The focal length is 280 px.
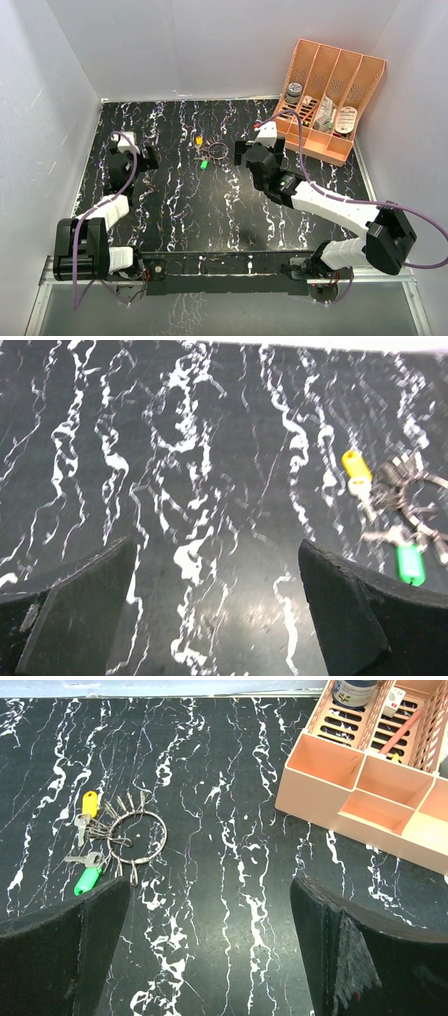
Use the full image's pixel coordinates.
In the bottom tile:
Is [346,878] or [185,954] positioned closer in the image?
[185,954]

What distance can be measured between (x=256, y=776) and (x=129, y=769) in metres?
0.201

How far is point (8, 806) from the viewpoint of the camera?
41.2cm

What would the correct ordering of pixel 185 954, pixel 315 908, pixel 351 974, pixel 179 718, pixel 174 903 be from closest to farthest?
pixel 351 974, pixel 315 908, pixel 185 954, pixel 174 903, pixel 179 718

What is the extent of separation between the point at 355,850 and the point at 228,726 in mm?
290

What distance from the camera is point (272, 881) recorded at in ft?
1.172

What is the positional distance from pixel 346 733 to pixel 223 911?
0.358m

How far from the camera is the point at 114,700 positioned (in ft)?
1.655

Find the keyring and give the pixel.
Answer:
(138,840)

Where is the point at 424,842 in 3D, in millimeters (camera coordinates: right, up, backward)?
(257, 10, -350)

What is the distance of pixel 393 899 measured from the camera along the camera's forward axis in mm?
344

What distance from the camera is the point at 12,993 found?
0.067 m

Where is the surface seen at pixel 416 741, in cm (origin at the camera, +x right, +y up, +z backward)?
(30.3, 17.2, -42.8)

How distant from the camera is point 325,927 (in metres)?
0.101

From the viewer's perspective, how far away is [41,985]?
3.03 inches

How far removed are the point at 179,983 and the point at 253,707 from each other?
1.497 feet

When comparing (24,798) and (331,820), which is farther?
(24,798)

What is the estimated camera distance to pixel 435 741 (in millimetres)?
358
